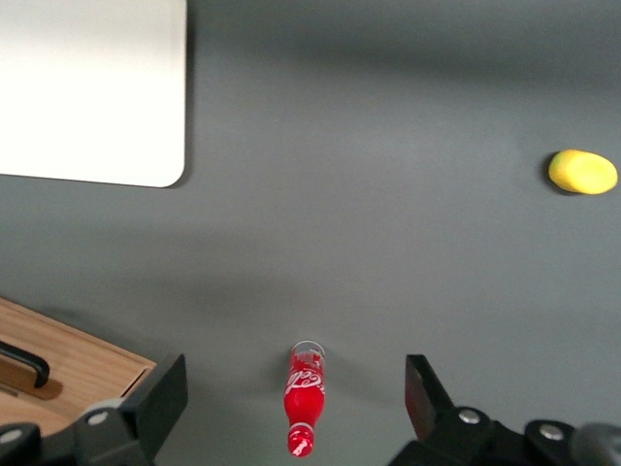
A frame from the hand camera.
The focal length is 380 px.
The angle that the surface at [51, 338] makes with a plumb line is 6 deg.
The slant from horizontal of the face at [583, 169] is 7 deg.
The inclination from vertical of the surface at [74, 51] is 90 deg.
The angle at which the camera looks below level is 78 deg.
